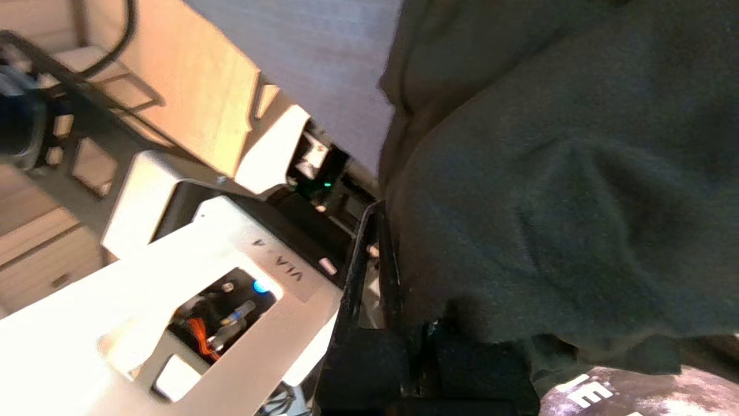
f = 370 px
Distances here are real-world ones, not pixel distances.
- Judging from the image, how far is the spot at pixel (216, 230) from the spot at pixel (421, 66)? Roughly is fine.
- 0.29 metres
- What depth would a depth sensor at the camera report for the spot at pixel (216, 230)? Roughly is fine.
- 0.36 metres
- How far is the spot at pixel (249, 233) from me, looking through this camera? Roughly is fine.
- 0.38 metres
